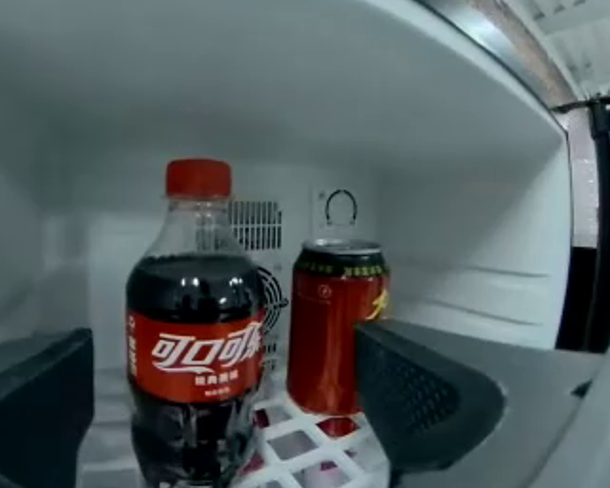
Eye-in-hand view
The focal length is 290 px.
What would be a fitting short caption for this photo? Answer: Gripper reaching toward chilled drinks
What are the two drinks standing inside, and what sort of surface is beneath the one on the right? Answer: They are inside a white, fridge-like compartment, and the right-hand one stands on a white lattice surface.
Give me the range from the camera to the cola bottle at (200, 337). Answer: 9.9 cm or so.
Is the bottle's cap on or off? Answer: On
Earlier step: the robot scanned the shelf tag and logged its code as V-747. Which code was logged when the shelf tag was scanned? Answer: The logged shelf tag code was V-747.
